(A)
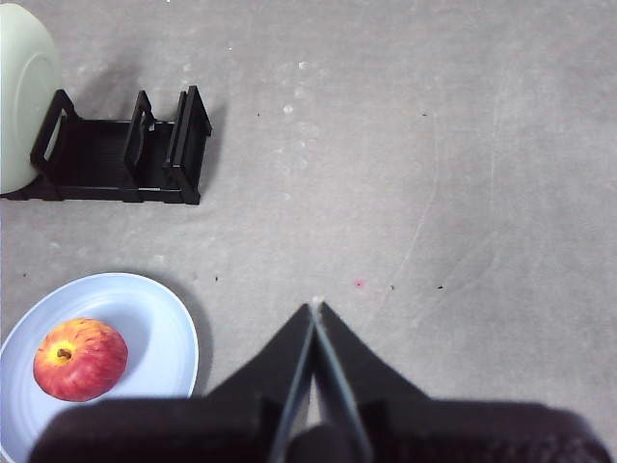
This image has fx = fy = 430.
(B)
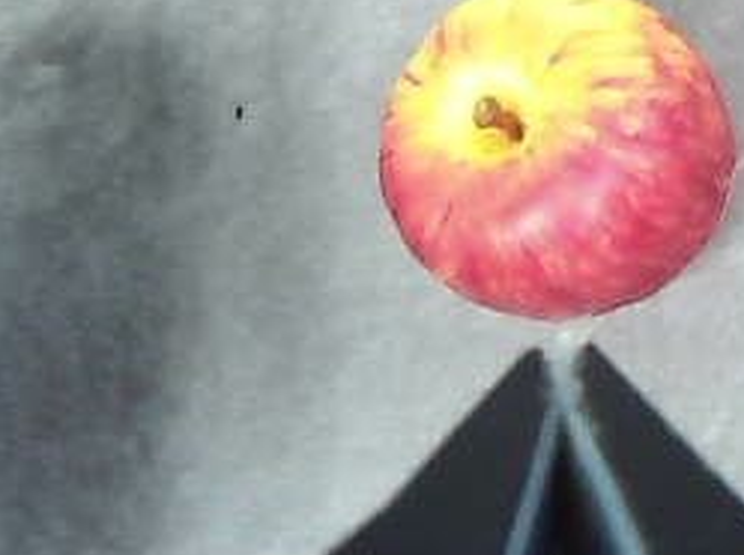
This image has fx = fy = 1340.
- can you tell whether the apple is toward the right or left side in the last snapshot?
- Right
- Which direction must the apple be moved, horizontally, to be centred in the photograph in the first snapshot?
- Right
